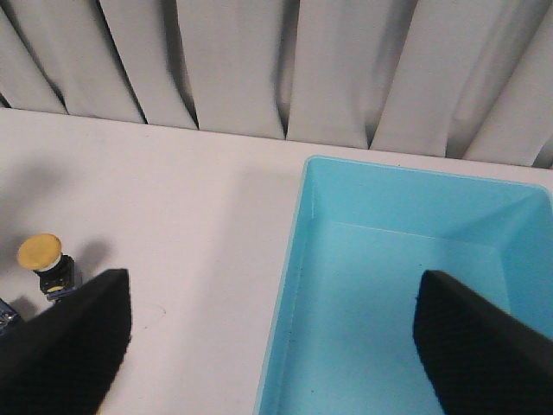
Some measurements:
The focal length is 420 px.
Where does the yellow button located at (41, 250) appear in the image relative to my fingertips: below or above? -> The yellow button located at (41, 250) appears above the fingertips in the image.
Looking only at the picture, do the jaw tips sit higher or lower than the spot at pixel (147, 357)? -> The jaw tips are higher in the picture.
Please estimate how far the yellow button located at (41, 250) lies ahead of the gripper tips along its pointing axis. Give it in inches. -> 10.0 in ahead.
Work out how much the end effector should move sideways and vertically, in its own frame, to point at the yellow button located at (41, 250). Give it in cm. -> It's 21.6 cm left and 11.1 cm down in the gripper's frame.
